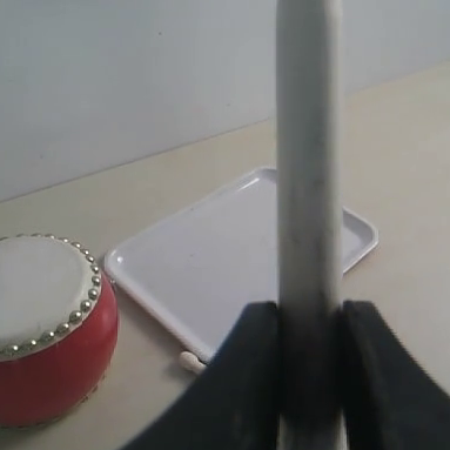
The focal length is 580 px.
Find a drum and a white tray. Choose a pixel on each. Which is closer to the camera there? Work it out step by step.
Drum: pixel (25, 307), depth ≈ 42.3 cm
White tray: pixel (194, 268), depth ≈ 60.7 cm
Depths: 42.3 < 60.7
Closer to the camera: drum
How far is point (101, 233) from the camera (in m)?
0.641
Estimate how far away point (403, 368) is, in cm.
8.8
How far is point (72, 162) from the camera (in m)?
0.694
